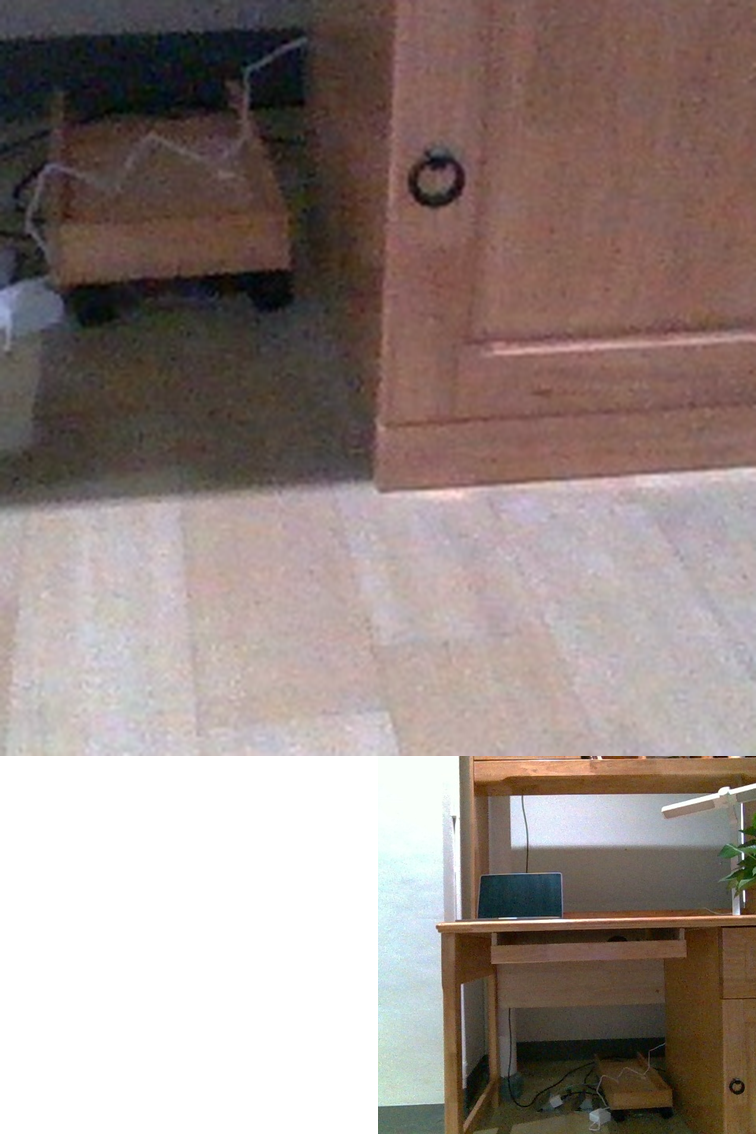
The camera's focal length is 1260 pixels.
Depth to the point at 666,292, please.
~104.3 cm.
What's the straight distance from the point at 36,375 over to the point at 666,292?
~59.5 cm.
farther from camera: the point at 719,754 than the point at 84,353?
No.
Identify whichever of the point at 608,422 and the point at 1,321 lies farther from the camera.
The point at 1,321.
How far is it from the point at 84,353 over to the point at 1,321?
~11.4 cm.
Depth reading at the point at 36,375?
~121.3 cm.
